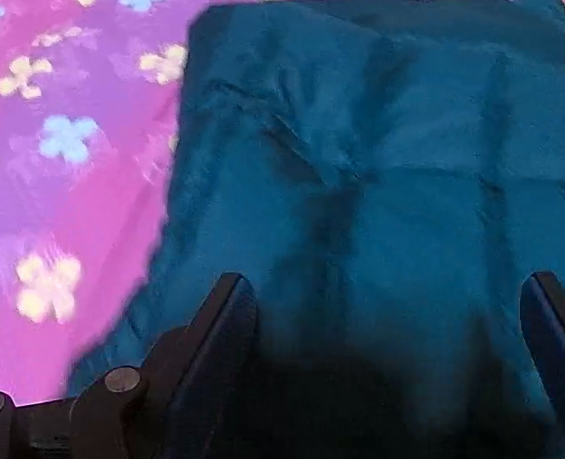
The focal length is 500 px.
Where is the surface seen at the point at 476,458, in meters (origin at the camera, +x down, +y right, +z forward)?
(0.076, 0.057, 0.139)

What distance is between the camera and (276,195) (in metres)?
0.182

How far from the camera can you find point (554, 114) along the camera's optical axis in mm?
205

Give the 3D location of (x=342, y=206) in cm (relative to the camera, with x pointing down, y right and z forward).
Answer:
(-0.9, 2.3, 19.0)

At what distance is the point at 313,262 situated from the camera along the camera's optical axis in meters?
0.172

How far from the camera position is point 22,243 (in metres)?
0.225

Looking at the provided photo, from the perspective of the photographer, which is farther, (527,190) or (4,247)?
(4,247)

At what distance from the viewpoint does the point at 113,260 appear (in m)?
0.220

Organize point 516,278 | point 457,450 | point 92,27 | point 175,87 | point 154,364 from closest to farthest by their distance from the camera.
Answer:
point 154,364 < point 457,450 < point 516,278 < point 175,87 < point 92,27

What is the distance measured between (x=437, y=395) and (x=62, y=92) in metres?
0.269

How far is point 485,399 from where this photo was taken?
0.476ft

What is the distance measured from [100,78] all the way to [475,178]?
232 millimetres

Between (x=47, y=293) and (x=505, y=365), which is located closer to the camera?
(x=505, y=365)

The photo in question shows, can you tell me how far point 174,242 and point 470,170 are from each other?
12.2 centimetres

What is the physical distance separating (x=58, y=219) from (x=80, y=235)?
0.69 inches

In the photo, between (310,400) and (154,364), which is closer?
(154,364)

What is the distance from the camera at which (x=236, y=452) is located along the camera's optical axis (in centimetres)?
14.6

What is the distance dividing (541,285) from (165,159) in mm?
201

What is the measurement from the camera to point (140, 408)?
3.10 inches

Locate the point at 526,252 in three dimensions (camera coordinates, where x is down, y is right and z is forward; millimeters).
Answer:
(11, 91, 170)

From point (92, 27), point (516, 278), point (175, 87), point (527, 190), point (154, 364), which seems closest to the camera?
point (154, 364)

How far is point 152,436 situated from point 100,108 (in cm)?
24.1

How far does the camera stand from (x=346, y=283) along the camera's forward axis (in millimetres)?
170
